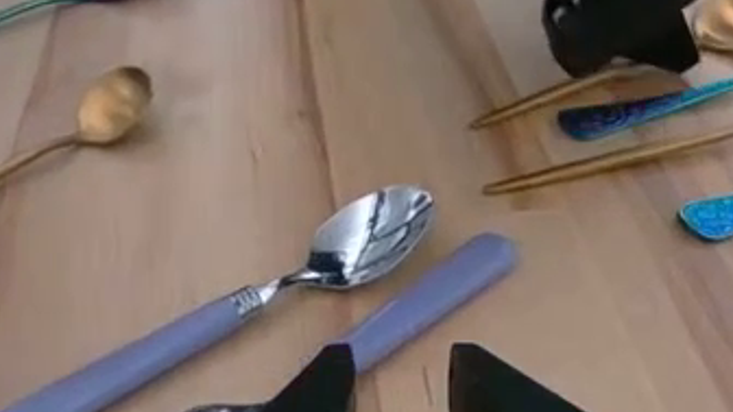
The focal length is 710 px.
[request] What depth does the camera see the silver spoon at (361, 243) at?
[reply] 25.2 centimetres
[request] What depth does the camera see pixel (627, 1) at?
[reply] 28.2 centimetres
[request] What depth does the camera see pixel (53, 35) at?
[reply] 38.0 centimetres
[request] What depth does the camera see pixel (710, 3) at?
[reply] 37.6 centimetres
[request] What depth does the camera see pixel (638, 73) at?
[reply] 34.8 centimetres
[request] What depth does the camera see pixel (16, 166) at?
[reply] 30.2 centimetres
